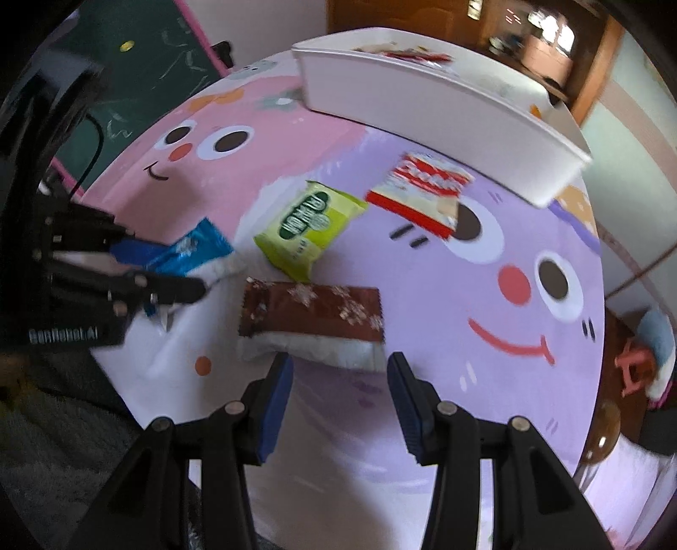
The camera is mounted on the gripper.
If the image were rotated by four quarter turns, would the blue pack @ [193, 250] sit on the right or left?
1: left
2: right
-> 1
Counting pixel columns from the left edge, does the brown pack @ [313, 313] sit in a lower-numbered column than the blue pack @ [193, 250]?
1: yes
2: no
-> 2
